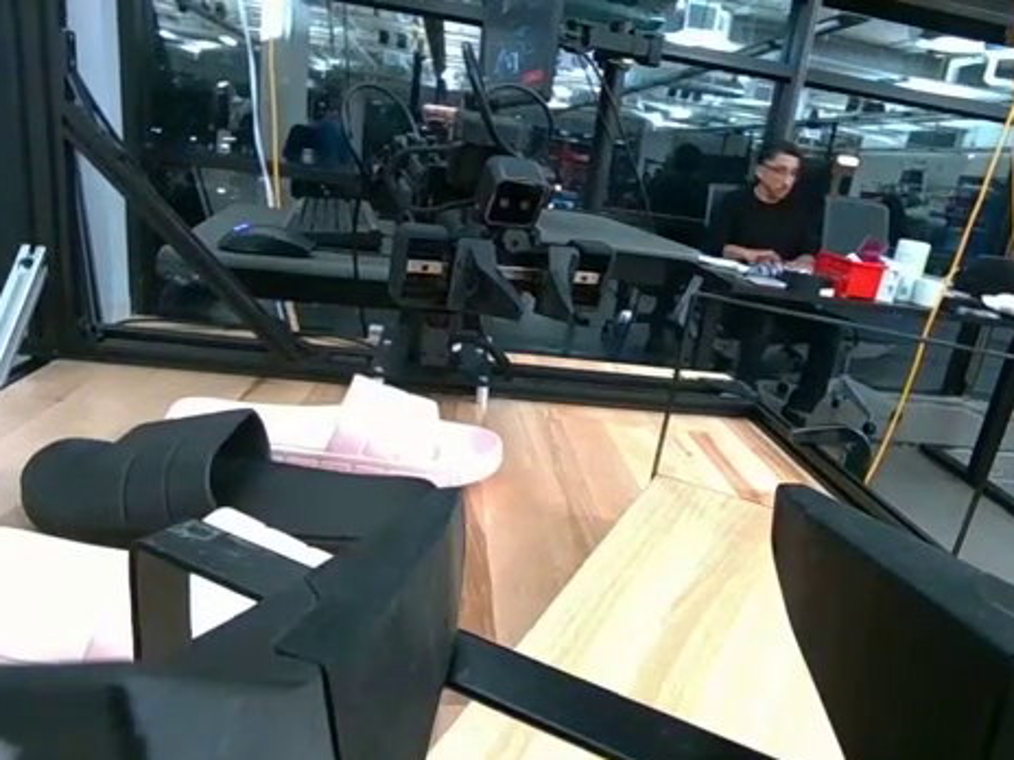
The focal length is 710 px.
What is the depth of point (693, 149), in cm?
400.5
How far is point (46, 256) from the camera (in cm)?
65.2
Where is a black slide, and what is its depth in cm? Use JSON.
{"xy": [108, 492], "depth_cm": 39.6}
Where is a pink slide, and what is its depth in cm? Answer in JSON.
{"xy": [381, 435], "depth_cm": 51.2}
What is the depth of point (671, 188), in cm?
405.0
